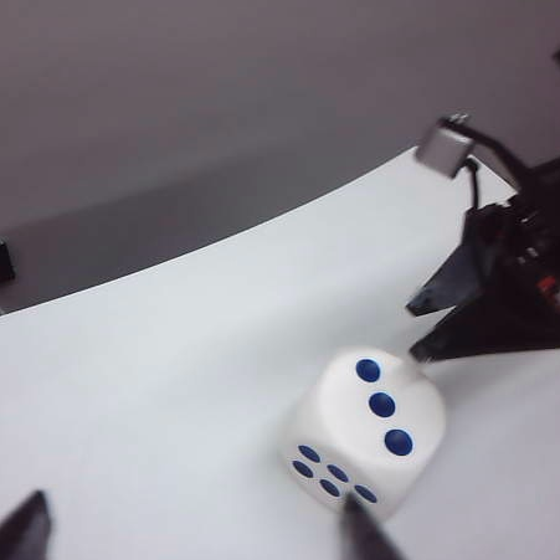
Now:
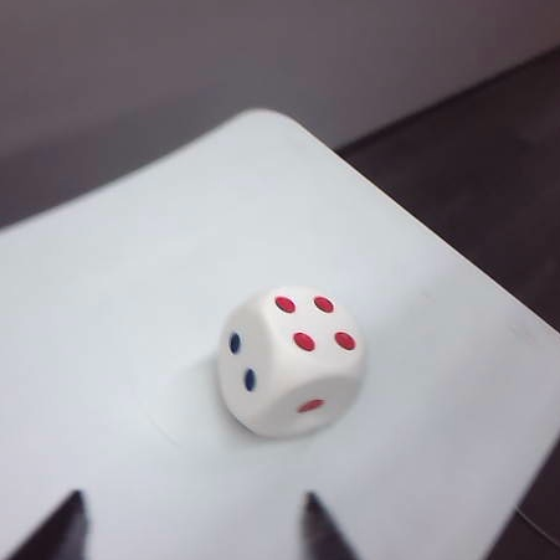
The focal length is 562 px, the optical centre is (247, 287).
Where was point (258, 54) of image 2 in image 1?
[429, 85]
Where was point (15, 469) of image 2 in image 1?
[184, 481]
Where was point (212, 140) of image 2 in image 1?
[383, 175]
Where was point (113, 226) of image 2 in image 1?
[283, 256]
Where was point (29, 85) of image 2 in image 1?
[208, 118]
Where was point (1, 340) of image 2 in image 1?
[178, 356]
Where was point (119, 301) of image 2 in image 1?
[285, 329]
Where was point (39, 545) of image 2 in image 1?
on the gripper
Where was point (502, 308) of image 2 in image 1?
out of view
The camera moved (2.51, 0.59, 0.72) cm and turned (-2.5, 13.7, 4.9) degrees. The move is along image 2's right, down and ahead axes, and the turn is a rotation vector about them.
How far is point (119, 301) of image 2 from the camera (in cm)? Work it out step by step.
Match in image 1: (285, 329)
Lens distortion: small
Without the rotation = (285, 329) rotated by (2.5, -13.7, -4.9) degrees = (152, 307)
Shift in x = 152 − 119 = 33 px
Pixels from centre = 152 − 247 = -95 px
Depth = (focal length × move right − pixels from centre × move ahead) ÷ shift = (562 × 2.51 − (-95) × 0.72) ÷ 33 = (1410.62 − (-68.4)) ÷ 33 = 1479.02 ÷ 33 = 44.8 cm
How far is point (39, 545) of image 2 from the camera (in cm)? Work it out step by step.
Match in image 1: it moves with the camera, so can't triangulate
Estimated depth ≈ 8.1 cm
